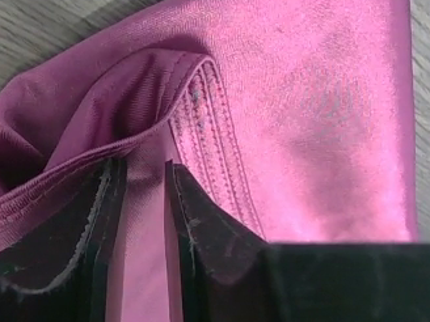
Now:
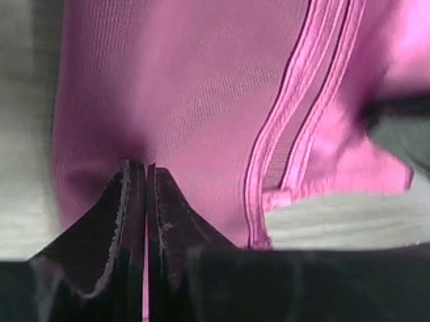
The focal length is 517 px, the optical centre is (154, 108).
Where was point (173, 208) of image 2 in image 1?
on the gripper
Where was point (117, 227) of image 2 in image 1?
on the gripper
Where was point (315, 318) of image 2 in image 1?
on the gripper
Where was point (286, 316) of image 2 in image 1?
on the gripper
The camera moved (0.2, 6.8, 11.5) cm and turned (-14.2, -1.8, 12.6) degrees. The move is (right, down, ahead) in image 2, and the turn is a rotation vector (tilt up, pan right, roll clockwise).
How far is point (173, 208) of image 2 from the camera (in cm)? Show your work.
Match in image 1: it moves with the camera, so can't triangulate
Estimated depth ≈ 10.5 cm
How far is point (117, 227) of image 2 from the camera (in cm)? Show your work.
Match in image 1: it moves with the camera, so can't triangulate
Estimated depth ≈ 9.5 cm
